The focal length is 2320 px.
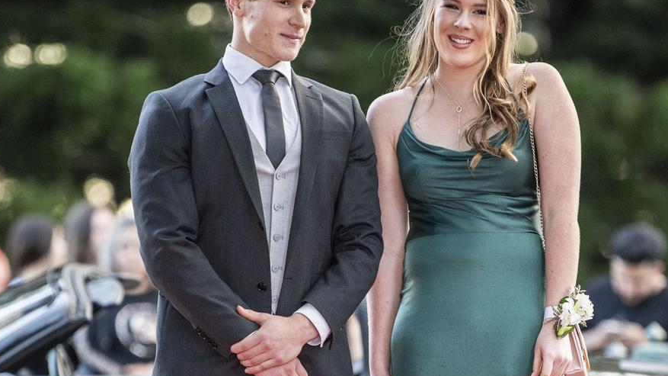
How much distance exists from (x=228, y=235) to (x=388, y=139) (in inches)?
29.6

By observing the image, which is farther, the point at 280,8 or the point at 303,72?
the point at 303,72

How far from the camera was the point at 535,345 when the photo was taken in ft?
18.8

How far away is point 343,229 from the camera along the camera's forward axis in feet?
18.7

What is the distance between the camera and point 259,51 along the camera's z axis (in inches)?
226

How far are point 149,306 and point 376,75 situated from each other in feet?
53.6

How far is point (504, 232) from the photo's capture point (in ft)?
19.2

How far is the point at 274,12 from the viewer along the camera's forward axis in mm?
5628

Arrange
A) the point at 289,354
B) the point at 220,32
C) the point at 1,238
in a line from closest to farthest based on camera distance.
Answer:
the point at 289,354
the point at 1,238
the point at 220,32

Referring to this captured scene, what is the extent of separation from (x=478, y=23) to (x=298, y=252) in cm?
84

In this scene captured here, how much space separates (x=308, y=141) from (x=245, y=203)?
0.24m

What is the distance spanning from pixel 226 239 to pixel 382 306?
2.14 feet

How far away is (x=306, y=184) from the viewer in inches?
220

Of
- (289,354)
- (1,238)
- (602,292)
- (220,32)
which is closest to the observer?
(289,354)

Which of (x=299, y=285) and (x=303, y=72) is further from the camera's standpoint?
(x=303, y=72)

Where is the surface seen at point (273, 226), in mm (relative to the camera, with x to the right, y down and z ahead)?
(-145, 92, 5570)

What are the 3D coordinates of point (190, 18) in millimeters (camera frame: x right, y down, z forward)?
(-1744, -2049, 28058)

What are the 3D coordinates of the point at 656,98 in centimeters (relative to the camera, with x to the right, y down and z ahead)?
(372, -104, 2674)

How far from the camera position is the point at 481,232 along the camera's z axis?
5833mm

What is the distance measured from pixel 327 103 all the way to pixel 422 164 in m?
0.31

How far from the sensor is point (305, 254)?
5.57 m

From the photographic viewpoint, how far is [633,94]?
27004 millimetres
